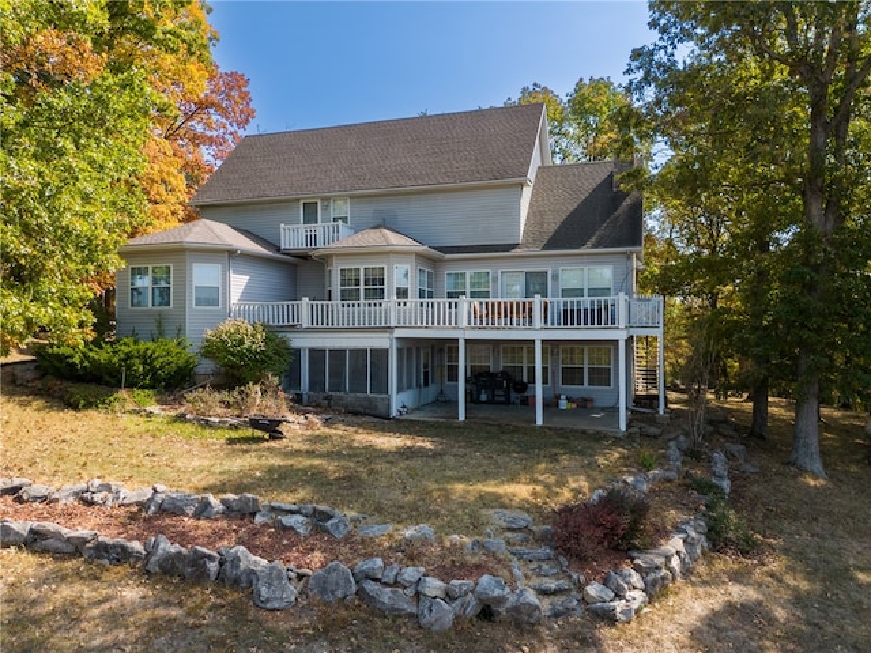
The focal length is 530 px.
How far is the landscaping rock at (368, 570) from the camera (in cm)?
572.3
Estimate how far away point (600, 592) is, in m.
5.836
